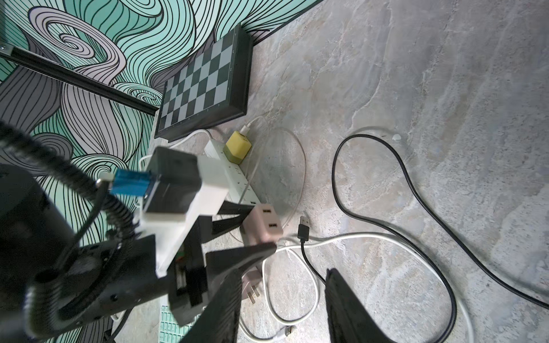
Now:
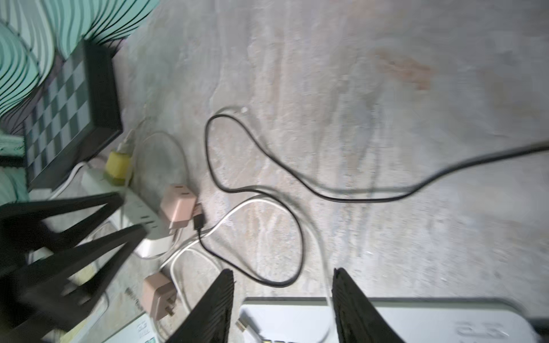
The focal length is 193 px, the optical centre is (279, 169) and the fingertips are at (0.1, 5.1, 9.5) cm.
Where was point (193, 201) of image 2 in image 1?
[301, 205]
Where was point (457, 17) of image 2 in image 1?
out of view
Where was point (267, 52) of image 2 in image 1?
[451, 83]
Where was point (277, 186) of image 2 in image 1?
[421, 236]
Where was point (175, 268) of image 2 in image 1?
[264, 259]
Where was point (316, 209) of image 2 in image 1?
[476, 287]
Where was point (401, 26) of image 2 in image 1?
out of view
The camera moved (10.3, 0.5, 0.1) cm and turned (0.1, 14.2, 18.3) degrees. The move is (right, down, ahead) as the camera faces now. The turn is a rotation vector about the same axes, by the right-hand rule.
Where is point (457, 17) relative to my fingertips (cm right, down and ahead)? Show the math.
Same point in image 1: out of view, so can't triangulate
Depth ≈ 15.6 cm
Right of the camera ≈ 14.4 cm
Down from the camera ≈ -11.5 cm
From the fingertips = (right, down, depth) − fingertips = (14.4, -11.5, 15.6) − (0.1, 5.1, 9.5) = (14.3, -16.6, 6.1) cm
Between the fingers? no
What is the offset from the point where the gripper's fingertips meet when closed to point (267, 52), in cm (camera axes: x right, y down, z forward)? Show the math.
Same point in image 1: (451, 83)
Lens distortion: small
Corrected for the turn = (451, 83) rotated by (-0.1, -14.2, -18.3) degrees = (352, 60)
Disparity in x = 352 − 267 = 85 px
Pixels from centre = 352 − 279 = 73 px
Depth = (focal length × move right − pixels from centre × move ahead) / disparity = (193 × 10.3 − 73 × 0.1) / 85 = (1987.9 − 7.3) / 85 = 1980.6 / 85 = 23.3 cm
Right of the camera ≈ -1.5 cm
Down from the camera ≈ -13.2 cm
From the fingertips = (right, down, depth) − fingertips = (-1.5, -13.2, 23.3) − (0.1, 5.1, 9.5) = (-1.6, -18.3, 13.8) cm
Between the fingers? no
